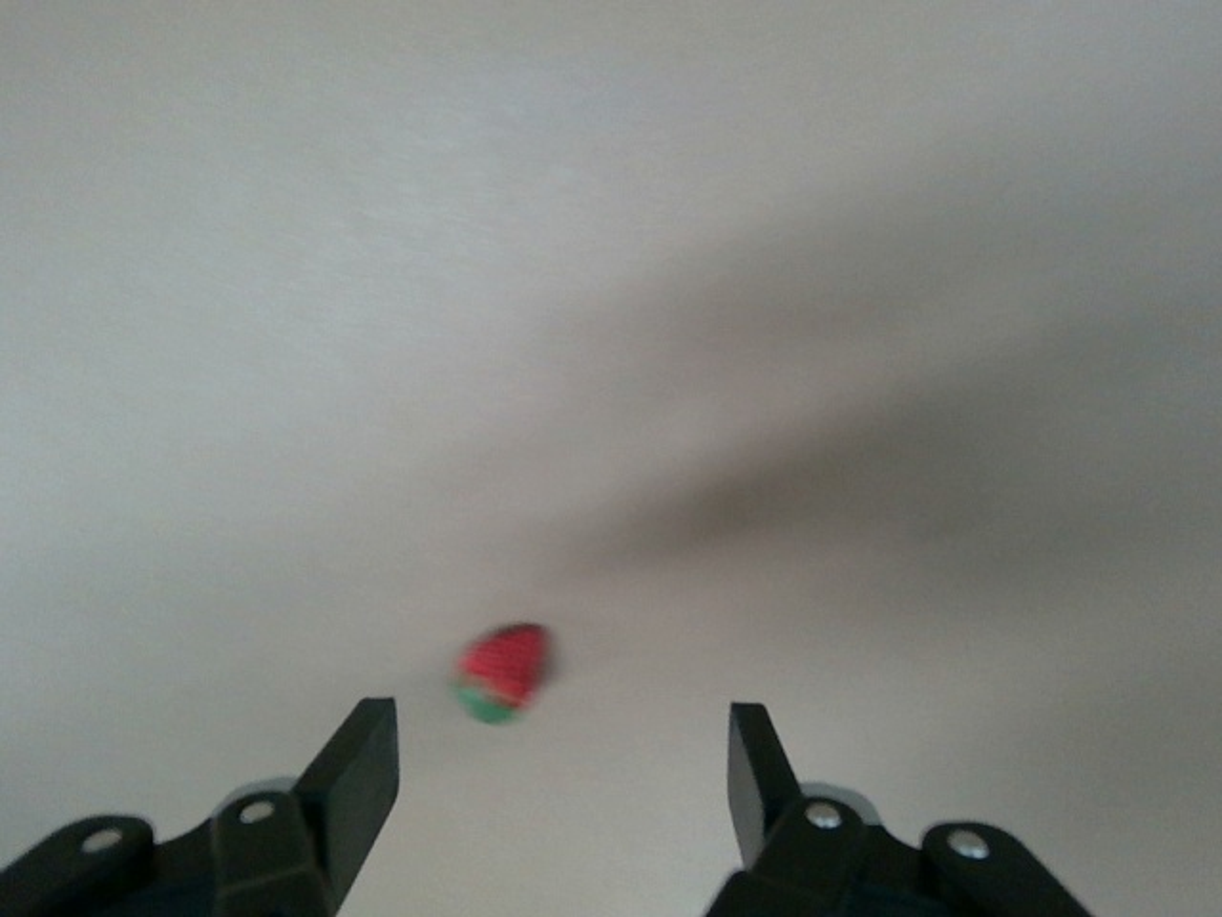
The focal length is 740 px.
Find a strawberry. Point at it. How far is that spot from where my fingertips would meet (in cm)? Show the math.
Where the fingertips would meet: at (567, 730), depth ≈ 16.4 cm
Strawberry: at (503, 673), depth ≈ 30.1 cm
Forward = object depth - fingertip depth = 30.1 - 16.4 = 13.7 cm
Right of the fingertips ≈ -3.5 cm
Down from the fingertips ≈ 2.7 cm
Total distance = sqrt(forward^2 + right^2 + down^2) = sqrt(13.7^2 + (-3.5)^2 + 2.7^2) = 14.4 cm
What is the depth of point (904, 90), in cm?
23.5
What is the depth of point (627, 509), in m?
0.280
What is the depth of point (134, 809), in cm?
33.5
